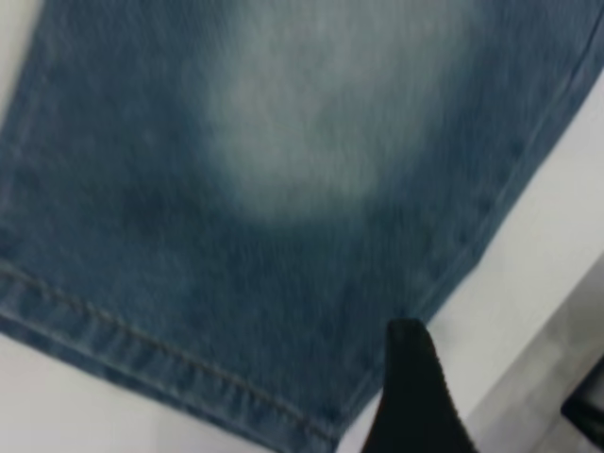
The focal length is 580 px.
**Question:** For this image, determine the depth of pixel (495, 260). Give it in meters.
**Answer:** 0.309 m.

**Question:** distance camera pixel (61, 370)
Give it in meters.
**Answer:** 0.265 m.

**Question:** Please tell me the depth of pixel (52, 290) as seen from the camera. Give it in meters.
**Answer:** 0.258 m.

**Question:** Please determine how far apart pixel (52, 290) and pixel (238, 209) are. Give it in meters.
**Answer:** 0.089 m.

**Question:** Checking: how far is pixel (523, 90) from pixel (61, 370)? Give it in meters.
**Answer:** 0.258 m.

